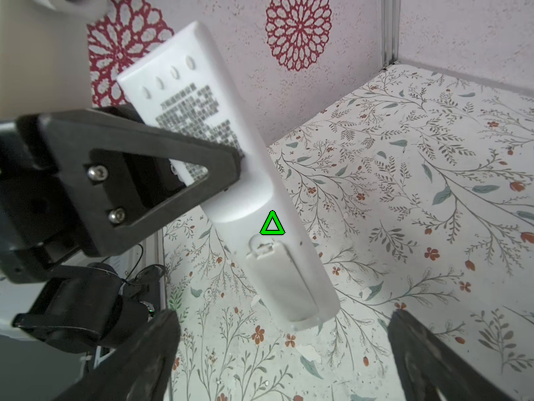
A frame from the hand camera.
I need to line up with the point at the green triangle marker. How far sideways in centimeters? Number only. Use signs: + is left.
0.6
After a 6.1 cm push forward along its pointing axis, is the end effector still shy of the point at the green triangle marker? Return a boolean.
False
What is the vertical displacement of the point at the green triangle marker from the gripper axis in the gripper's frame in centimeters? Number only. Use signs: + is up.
1.7
